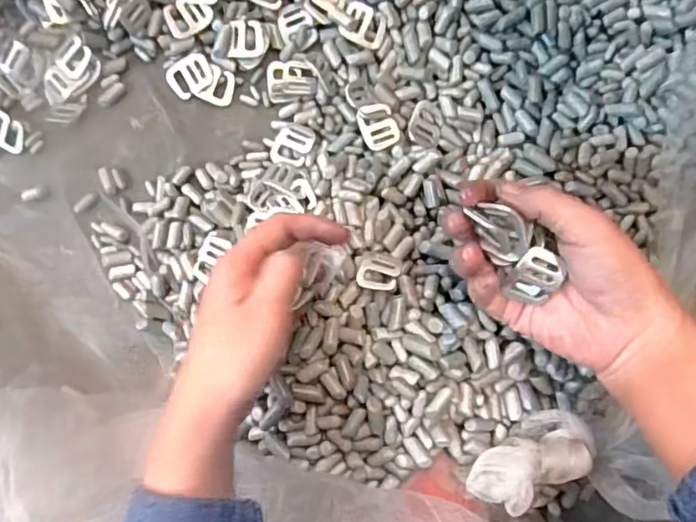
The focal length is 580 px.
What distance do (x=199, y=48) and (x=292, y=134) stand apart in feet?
0.31

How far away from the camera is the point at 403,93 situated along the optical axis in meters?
0.44

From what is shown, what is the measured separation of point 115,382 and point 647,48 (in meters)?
0.46

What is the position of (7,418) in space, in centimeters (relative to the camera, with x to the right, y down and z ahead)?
(-20.9, 9.7, 34.6)

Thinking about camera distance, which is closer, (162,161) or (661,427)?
(661,427)

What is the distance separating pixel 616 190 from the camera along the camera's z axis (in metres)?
0.43

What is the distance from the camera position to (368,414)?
36.3cm

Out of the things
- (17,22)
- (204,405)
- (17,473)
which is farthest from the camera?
(17,22)

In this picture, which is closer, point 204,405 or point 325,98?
point 204,405

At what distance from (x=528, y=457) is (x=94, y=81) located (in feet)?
1.29

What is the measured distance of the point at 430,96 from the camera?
437 mm

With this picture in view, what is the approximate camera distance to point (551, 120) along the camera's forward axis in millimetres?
434

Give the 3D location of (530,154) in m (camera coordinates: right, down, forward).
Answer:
(0.131, -0.077, 0.429)

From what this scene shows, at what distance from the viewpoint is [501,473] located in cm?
35.3

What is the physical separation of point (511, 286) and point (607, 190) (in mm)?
157

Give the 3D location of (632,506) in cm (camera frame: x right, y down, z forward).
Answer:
(17.1, 14.8, 36.2)

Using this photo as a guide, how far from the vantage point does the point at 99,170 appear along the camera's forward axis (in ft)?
1.38

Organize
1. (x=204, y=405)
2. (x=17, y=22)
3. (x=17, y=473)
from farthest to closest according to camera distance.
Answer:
(x=17, y=22), (x=17, y=473), (x=204, y=405)

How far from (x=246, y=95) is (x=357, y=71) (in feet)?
0.28

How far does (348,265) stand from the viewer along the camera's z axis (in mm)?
390

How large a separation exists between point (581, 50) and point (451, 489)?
0.33 metres

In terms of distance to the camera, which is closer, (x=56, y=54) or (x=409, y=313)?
(x=409, y=313)

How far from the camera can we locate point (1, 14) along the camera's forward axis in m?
0.40
